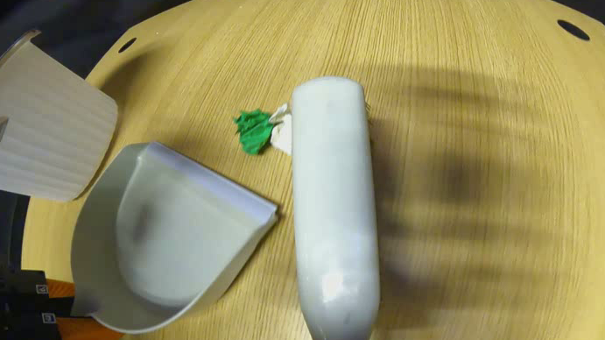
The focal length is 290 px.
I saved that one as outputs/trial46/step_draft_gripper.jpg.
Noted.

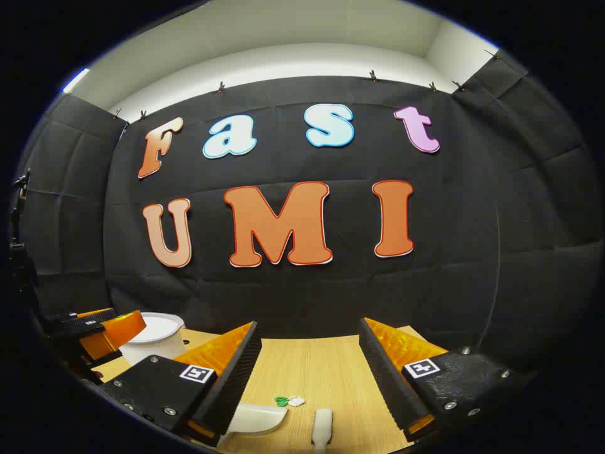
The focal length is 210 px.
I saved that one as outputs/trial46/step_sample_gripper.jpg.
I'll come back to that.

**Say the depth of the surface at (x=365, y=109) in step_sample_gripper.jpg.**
0.679 m

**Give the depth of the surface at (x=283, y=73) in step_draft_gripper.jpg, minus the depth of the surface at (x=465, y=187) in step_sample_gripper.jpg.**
-0.407 m

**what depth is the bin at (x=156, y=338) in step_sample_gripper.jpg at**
0.283 m

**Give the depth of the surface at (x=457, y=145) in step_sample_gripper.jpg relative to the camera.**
0.659 m

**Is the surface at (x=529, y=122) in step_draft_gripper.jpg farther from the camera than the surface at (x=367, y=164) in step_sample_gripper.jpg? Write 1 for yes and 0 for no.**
0

